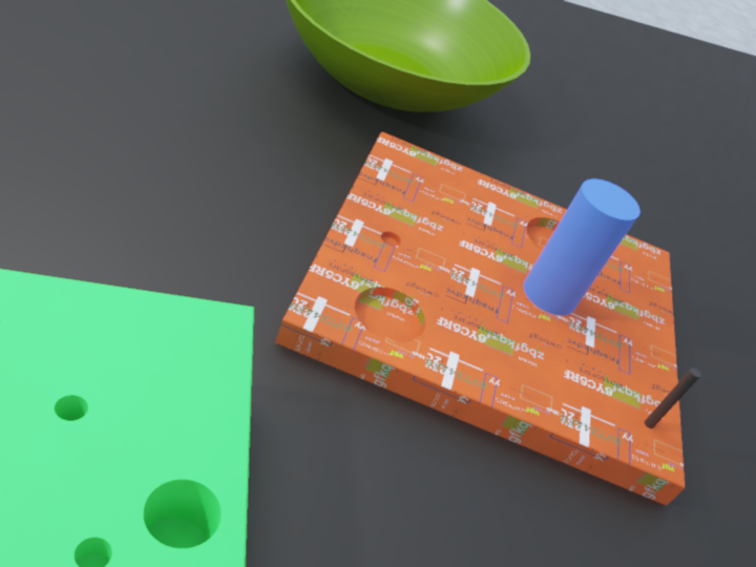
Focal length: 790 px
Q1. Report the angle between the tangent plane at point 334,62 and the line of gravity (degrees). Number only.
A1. 35

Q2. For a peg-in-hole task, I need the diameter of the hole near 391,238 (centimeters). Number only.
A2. 1.1

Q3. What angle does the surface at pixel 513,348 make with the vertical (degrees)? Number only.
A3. 90

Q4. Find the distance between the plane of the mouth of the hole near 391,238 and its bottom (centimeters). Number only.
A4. 0.4

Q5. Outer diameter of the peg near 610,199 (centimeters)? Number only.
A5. 2.9

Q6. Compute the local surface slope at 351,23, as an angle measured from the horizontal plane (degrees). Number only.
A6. 37

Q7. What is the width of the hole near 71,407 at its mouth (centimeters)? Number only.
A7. 1.0

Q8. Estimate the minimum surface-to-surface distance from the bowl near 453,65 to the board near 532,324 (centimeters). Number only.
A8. 2.7

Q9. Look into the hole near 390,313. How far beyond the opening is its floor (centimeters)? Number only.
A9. 0.6

